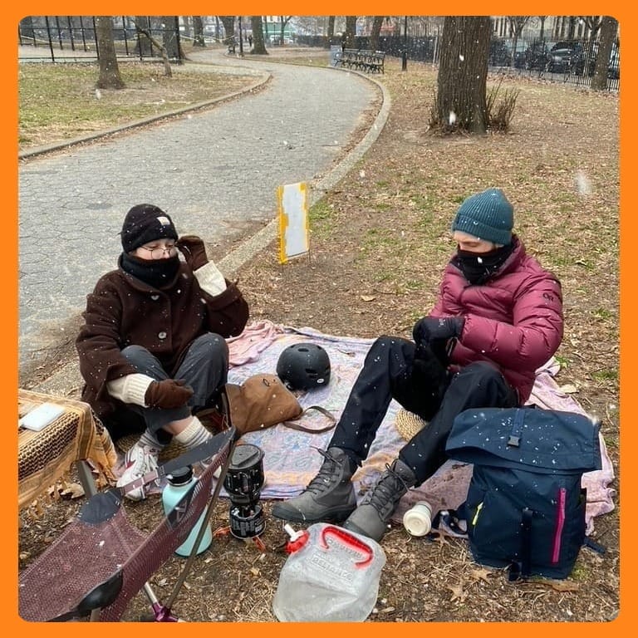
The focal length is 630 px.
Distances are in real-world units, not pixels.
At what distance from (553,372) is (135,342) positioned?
2441 mm

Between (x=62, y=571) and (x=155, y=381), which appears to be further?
(x=155, y=381)

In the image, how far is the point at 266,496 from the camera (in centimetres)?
288

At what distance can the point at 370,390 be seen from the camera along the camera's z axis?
9.05ft

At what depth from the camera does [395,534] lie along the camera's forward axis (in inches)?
103

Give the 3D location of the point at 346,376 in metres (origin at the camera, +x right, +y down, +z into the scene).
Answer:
(0.17, 0.36, 3.90)

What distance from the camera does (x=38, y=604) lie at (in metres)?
2.05

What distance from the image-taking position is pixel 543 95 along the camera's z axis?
1845cm

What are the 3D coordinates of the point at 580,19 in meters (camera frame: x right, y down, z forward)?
(14.71, -16.86, 35.25)

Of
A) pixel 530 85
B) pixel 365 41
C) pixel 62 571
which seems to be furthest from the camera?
pixel 365 41

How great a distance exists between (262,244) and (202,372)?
320cm

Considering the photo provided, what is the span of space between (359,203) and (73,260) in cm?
332

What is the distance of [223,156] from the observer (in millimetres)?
10453

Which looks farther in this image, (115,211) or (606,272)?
(115,211)

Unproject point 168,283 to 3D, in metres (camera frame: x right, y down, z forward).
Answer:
(-0.75, -0.17, 3.10)

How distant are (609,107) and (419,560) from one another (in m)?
16.6

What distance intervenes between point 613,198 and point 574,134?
193 inches

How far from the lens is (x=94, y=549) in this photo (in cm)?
229

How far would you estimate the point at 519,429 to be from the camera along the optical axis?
2344mm

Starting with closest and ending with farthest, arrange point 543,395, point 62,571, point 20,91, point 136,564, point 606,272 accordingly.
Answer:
point 136,564 → point 62,571 → point 543,395 → point 606,272 → point 20,91

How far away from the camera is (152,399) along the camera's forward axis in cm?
273

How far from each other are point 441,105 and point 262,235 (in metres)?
6.46

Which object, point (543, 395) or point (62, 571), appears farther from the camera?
point (543, 395)
